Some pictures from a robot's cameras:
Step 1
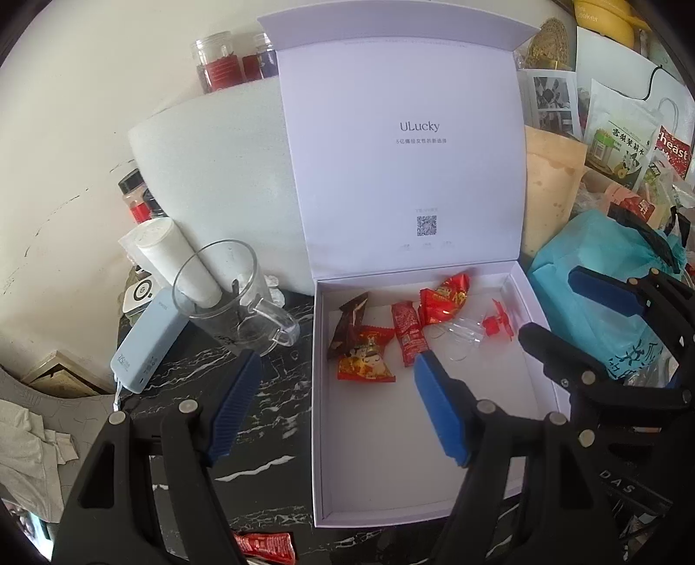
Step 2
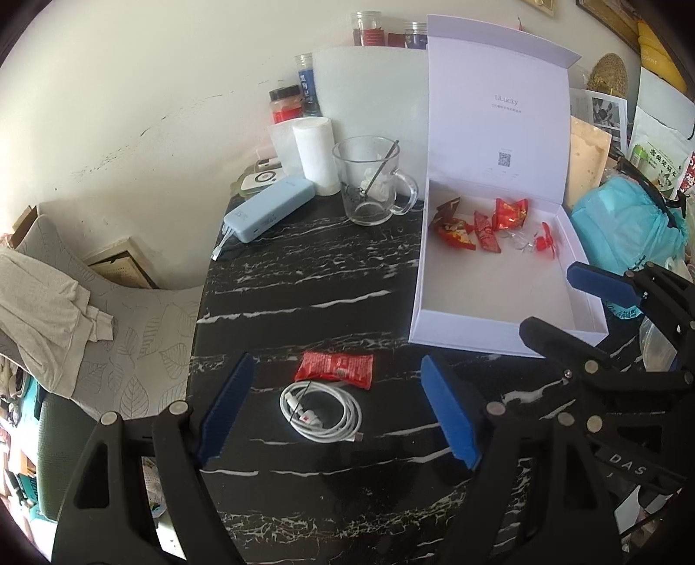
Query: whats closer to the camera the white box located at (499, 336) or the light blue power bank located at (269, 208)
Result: I'd say the white box.
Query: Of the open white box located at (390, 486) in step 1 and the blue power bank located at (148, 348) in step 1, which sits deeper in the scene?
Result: The blue power bank, it's more distant.
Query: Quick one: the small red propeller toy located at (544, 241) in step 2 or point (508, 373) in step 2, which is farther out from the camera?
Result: The small red propeller toy located at (544, 241) in step 2 is farther.
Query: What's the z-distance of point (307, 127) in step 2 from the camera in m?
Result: Maybe 0.349 metres.
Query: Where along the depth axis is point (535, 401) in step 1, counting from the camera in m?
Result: 0.200 metres.
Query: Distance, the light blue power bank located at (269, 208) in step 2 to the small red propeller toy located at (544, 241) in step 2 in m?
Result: My estimate is 0.418 metres.
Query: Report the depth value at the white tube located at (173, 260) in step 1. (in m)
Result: Somewhere near 0.259 metres.
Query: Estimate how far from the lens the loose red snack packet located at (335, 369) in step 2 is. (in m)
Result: The loose red snack packet located at (335, 369) in step 2 sits about 0.247 metres away.
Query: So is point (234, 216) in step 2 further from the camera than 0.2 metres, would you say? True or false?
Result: True.
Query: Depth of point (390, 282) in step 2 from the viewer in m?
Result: Somewhere near 0.315 metres.
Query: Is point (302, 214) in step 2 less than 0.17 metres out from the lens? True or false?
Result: False.
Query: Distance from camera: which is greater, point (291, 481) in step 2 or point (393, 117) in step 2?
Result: It's point (393, 117) in step 2.
